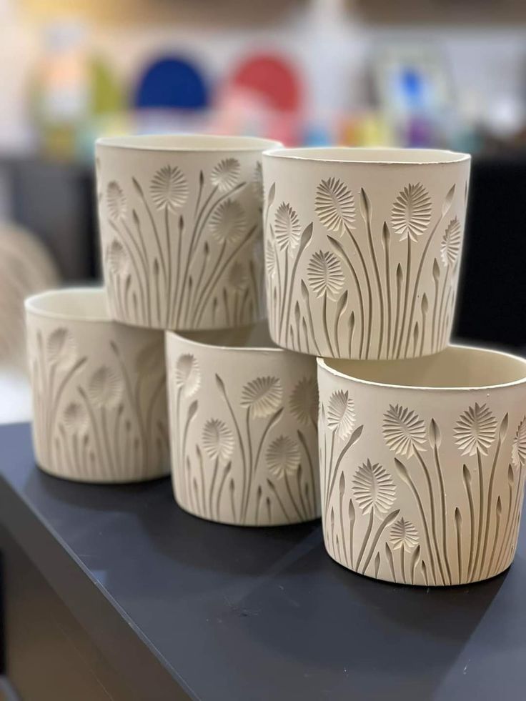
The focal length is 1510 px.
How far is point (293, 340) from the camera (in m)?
0.70
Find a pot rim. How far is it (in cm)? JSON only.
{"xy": [364, 152], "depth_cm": 75.1}
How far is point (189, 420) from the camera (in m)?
0.73
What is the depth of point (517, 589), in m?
0.67
